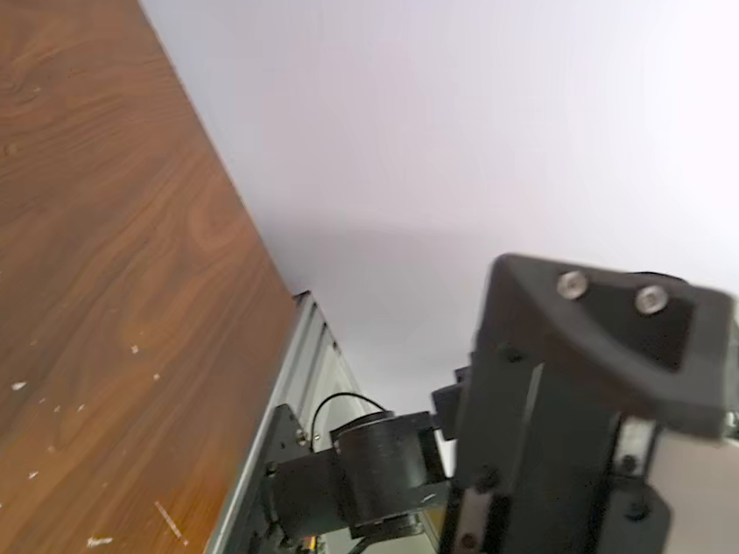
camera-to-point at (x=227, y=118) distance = 25 inches
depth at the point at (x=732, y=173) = 24 inches
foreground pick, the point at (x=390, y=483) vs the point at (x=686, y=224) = the point at (x=390, y=483)
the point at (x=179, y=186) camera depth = 21 inches
